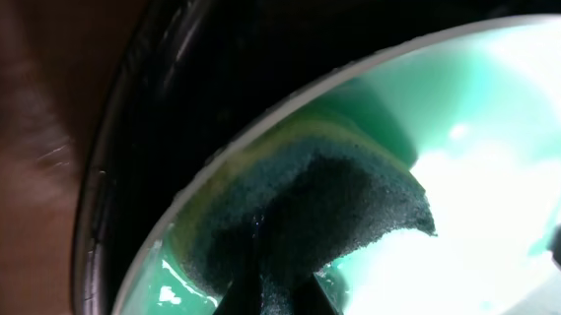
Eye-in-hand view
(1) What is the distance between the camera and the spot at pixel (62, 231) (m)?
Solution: Somewhere near 0.08 m.
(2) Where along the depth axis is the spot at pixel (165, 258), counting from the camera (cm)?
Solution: Roughly 9 cm from the viewpoint.
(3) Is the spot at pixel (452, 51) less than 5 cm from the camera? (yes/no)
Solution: No.
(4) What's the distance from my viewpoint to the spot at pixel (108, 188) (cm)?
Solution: Somewhere near 8 cm.
